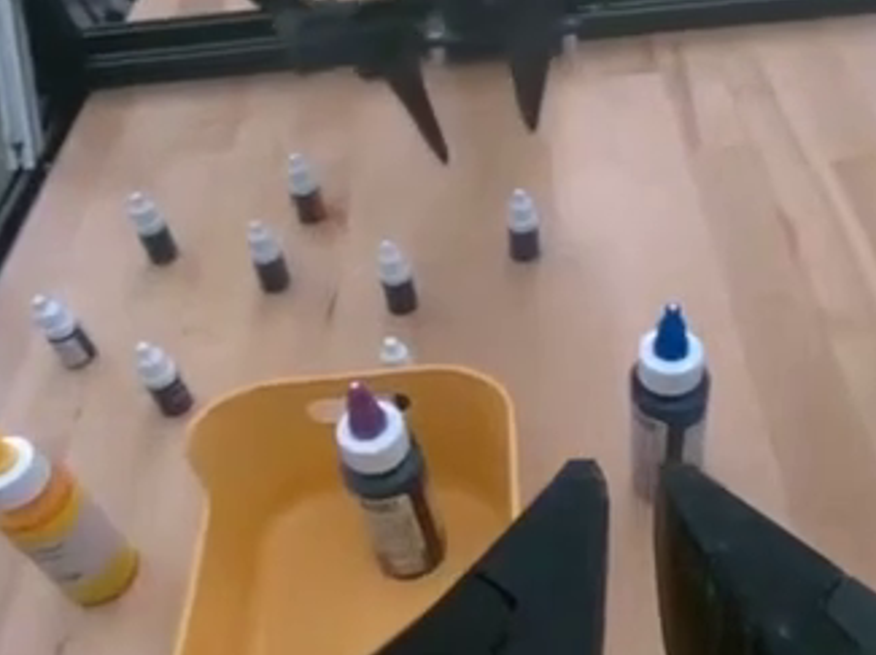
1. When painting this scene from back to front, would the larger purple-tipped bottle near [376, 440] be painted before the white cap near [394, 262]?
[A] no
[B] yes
A
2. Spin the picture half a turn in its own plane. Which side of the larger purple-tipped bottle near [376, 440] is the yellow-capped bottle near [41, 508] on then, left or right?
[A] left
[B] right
B
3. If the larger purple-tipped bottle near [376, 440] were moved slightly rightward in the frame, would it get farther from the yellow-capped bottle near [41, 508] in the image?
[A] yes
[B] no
A
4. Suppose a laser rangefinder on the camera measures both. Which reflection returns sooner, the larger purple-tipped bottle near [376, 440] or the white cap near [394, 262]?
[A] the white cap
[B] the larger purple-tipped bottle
B
